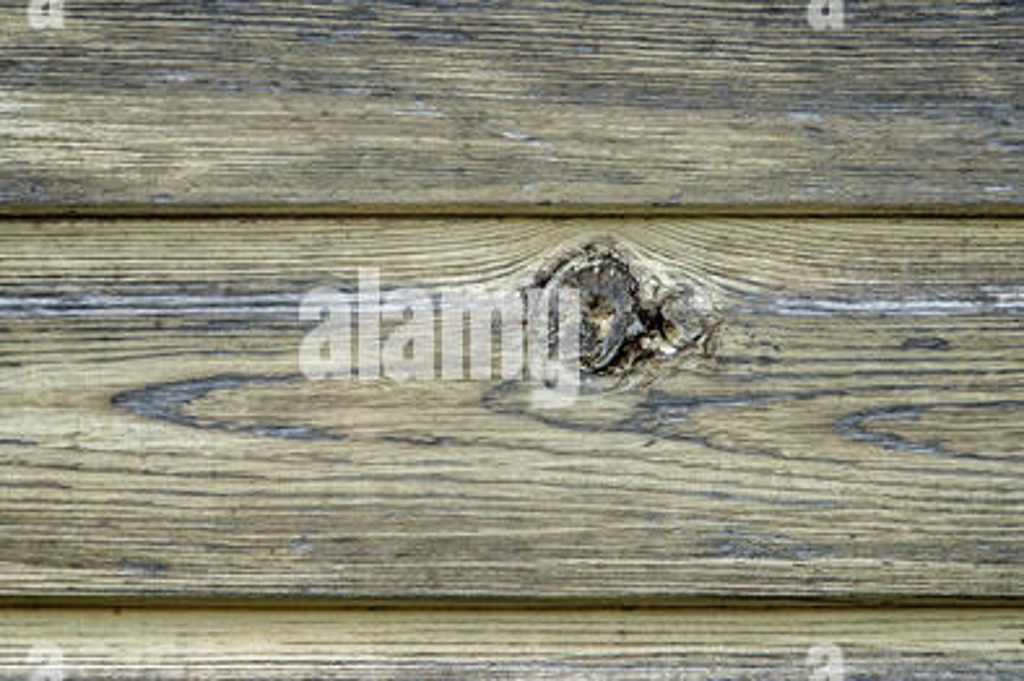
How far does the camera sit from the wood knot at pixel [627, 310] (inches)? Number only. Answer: 18.0
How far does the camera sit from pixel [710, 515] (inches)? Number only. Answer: 18.3
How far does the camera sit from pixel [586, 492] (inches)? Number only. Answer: 18.3
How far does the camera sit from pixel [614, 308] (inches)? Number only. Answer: 17.9
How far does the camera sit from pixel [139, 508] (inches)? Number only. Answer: 18.2
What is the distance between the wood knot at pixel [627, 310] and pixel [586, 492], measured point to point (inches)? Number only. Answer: 2.3
